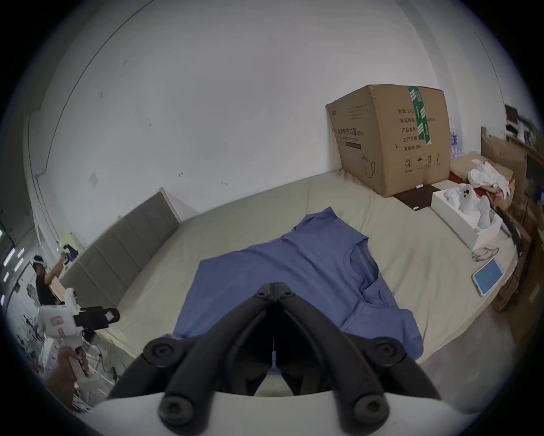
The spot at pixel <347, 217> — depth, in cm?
~60.5 cm
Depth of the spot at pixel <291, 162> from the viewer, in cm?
~115.0 cm
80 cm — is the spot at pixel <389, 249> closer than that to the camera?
Yep
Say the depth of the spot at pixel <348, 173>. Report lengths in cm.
~101.4 cm
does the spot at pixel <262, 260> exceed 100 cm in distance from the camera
Nope
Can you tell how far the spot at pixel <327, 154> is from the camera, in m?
~1.109 m
